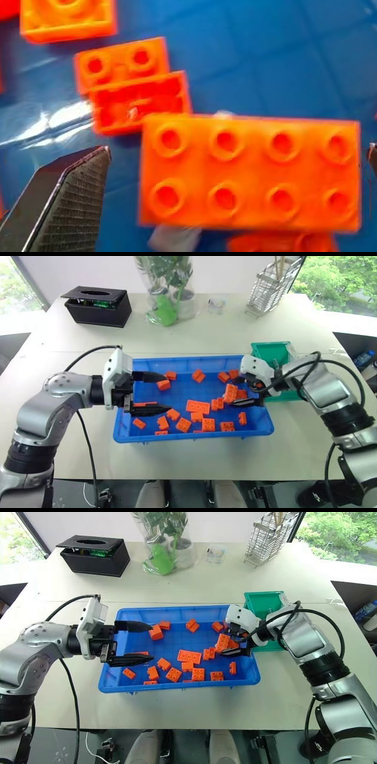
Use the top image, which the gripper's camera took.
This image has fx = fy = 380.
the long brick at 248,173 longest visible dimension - 0.061 meters.
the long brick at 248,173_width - 0.030 meters.
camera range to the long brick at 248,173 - 0.103 meters.
